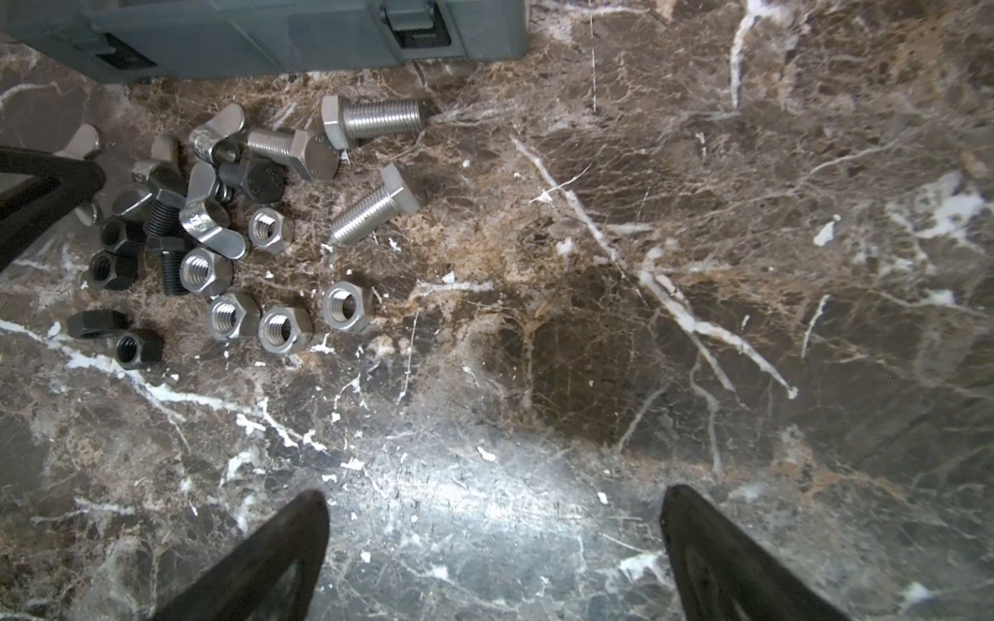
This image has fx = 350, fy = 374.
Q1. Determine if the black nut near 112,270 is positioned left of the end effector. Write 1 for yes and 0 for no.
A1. 1

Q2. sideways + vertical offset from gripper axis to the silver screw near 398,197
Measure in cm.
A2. 4.8 centimetres left, 5.7 centimetres up

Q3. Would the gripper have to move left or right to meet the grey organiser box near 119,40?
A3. left

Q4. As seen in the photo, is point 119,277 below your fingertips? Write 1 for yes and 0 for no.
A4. 0

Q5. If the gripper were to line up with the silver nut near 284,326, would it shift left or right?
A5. left

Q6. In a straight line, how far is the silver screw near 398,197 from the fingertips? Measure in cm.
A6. 13.4 centimetres

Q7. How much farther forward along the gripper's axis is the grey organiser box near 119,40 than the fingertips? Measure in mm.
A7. 168 millimetres

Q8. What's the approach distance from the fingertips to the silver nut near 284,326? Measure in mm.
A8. 113 millimetres

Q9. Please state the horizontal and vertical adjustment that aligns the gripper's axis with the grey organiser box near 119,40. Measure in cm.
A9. 20.8 centimetres left, 12.5 centimetres up

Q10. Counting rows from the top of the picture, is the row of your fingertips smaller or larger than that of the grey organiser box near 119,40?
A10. larger

